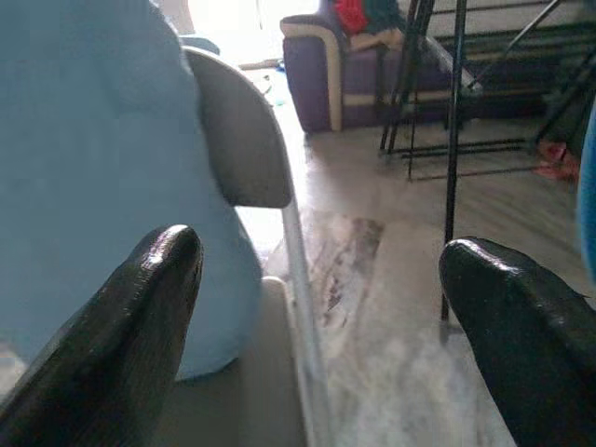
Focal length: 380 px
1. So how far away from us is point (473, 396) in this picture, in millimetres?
795 millimetres
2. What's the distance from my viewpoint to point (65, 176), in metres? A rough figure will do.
0.32 metres
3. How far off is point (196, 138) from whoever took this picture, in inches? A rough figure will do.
13 inches
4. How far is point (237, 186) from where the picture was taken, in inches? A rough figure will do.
16 inches
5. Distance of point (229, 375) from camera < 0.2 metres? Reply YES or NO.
NO
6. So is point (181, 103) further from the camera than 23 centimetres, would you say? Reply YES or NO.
YES
